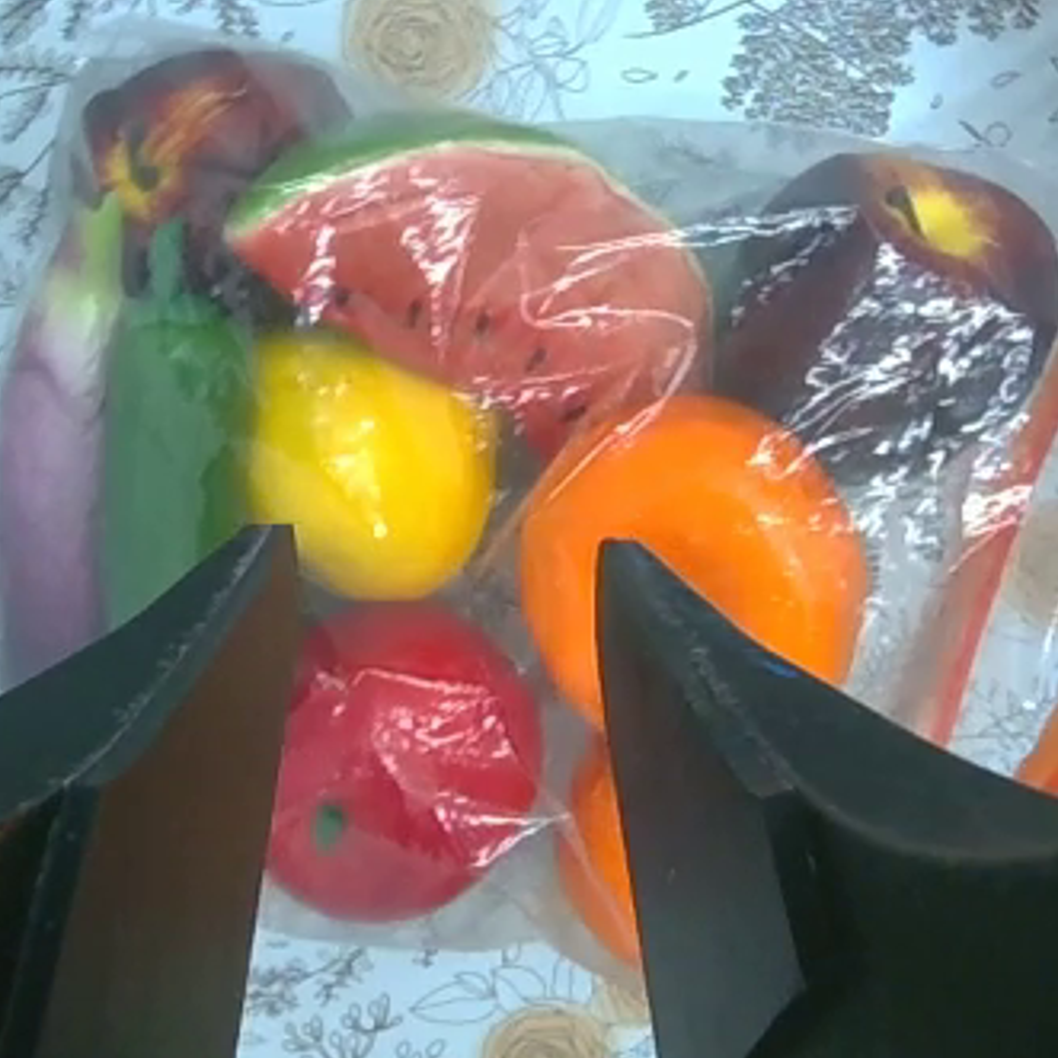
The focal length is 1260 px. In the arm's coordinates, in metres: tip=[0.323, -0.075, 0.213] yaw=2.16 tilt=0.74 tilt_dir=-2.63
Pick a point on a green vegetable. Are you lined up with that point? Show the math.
Green vegetable: pixel (180, 388)
Where the gripper would land, going straight down: (410, 411)
Error right in the image ~ -0.048 m
Error up in the image ~ 0.007 m
Image right, in the arm's axes = (cos(yaw), sin(yaw)) = (cos(2.16), sin(2.16)) = (-0.556, 0.831)
Image up, in the arm's axes = (-sin(yaw), cos(yaw)) = (-0.831, -0.556)
Move = error right * image right + error up * image up = -0.048 * (-0.556, 0.831) + 0.007 * (-0.831, -0.556) = (0.021, -0.044) m
New position = tip + move = (0.323, -0.075) + (0.021, -0.044) = (0.344, -0.119) m
Distance to move = sqrt(0.021**2 + (-0.044)**2) = 0.049 m
Lined up (within 0.02 m)? 0.049 >= 0.02, so no
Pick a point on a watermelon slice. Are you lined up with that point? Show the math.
Watermelon slice: pixel (465, 244)
Where the gripper would land, going straight down: (410, 411)
Error right in the image ~ 0.011 m
Error up in the image ~ 0.036 m
Image right, in the arm's axes = (cos(yaw), sin(yaw)) = (cos(2.16), sin(2.16)) = (-0.556, 0.831)
Image up, in the arm's axes = (-sin(yaw), cos(yaw)) = (-0.831, -0.556)
Move = error right * image right + error up * image up = 0.011 * (-0.556, 0.831) + 0.036 * (-0.831, -0.556) = (-0.036, -0.011) m
New position = tip + move = (0.323, -0.075) + (-0.036, -0.011) = (0.287, -0.086) m
Distance to move = sqrt((-0.036)**2 + (-0.011)**2) = 0.038 m
Lined up (within 0.02 m)? 0.038 >= 0.02, so no
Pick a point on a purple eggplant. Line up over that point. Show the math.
Purple eggplant: pixel (46, 420)
Where the gripper would land, going straight down: (410, 411)
Error right in the image ~ -0.078 m
Error up in the image ~ -0.001 m
Image right, in the arm's axes = (cos(yaw), sin(yaw)) = (cos(2.16), sin(2.16)) = (-0.556, 0.831)
Image up, in the arm's axes = (-sin(yaw), cos(yaw)) = (-0.831, -0.556)
Move = error right * image right + error up * image up = -0.078 * (-0.556, 0.831) + (-0.001) * (-0.831, -0.556) = (0.044, -0.064) m
New position = tip + move = (0.323, -0.075) + (0.044, -0.064) = (0.367, -0.139) m
Distance to move = sqrt(0.044**2 + (-0.064)**2) = 0.078 m
Lined up before moving (within 0.02 m)? 0.078 >= 0.02, so no
